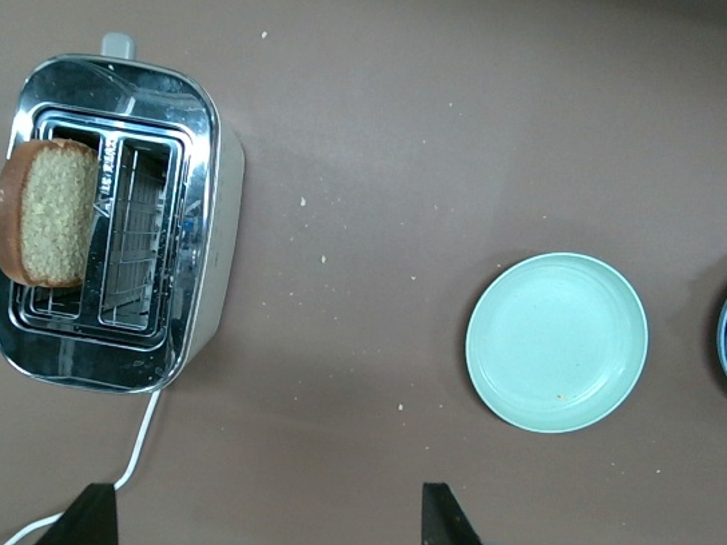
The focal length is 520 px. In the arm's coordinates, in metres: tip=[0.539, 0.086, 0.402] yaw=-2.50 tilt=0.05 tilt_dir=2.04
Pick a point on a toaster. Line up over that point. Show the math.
Toaster: at (119, 225)
Spot straight below the gripper: (298, 303)
Offset right in the image ≈ -0.132 m
Offset up in the image ≈ 0.087 m
Image right, in the arm's axes = (cos(yaw), sin(yaw)) = (cos(-2.50), sin(-2.50)) = (-0.801, -0.598)
Image up, in the arm's axes = (-sin(yaw), cos(yaw)) = (0.598, -0.801)
Move = offset right × image right + offset up × image up = -0.132 × (-0.801, -0.598) + 0.087 × (0.598, -0.801) = (0.158, 0.009) m
Target = tip + move = (0.539, 0.086) + (0.158, 0.009) = (0.697, 0.095) m
Distance to move = √(0.158² + 0.009²) = 0.158 m
Lined up before moving (within 0.02 m)? 0.158 ≥ 0.02, so no
